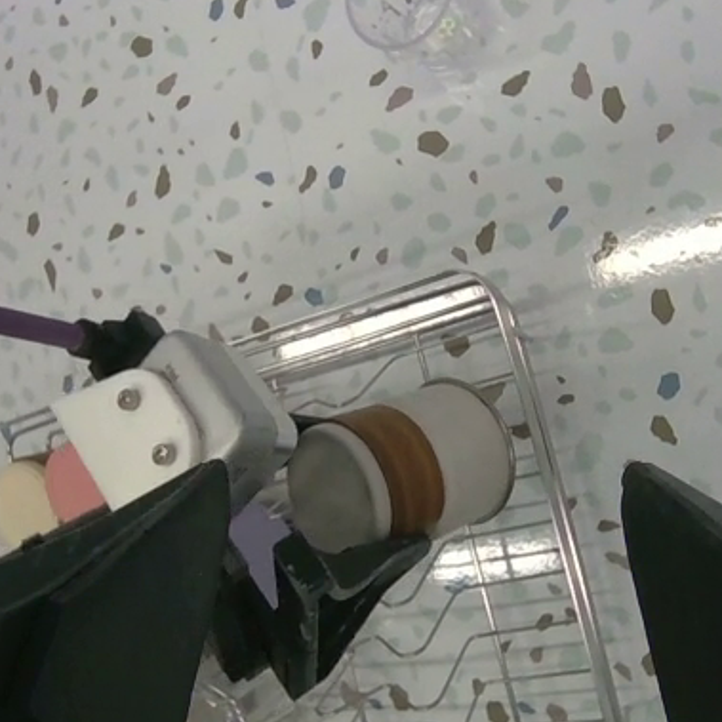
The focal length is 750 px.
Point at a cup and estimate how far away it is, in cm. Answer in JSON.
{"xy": [418, 463], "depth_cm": 32.2}
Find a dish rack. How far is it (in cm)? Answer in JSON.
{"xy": [473, 698], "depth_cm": 49.5}
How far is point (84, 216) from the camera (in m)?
0.590
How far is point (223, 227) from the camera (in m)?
0.539
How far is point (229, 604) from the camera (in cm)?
26.1
